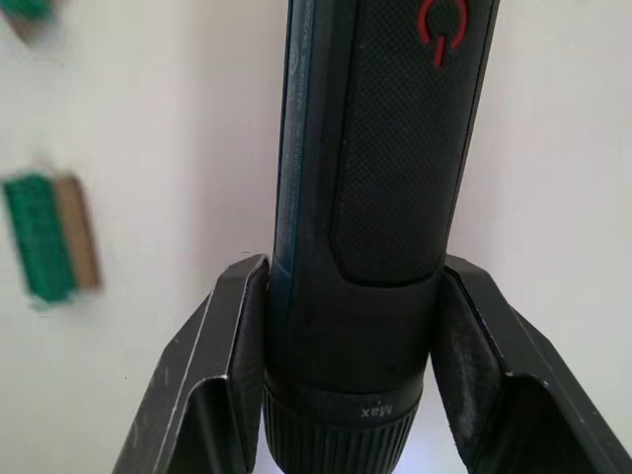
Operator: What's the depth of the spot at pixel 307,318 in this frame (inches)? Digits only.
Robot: 2.9
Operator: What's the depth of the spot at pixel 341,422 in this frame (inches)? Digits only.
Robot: 3.1
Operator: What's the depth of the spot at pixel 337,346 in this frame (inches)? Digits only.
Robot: 2.9
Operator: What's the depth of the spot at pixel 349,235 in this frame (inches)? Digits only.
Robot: 2.6
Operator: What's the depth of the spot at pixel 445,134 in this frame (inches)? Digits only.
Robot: 2.6
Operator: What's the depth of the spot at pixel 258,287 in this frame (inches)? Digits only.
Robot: 3.1
